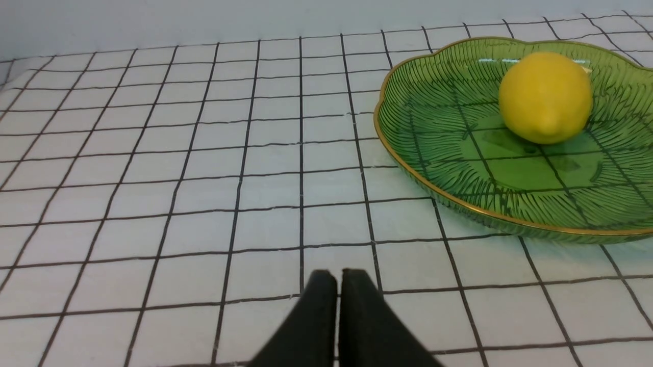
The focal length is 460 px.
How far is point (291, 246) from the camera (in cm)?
31.5
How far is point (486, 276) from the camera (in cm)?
28.8
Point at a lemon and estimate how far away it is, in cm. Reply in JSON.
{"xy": [545, 88], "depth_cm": 34.3}
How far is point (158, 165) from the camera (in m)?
0.389
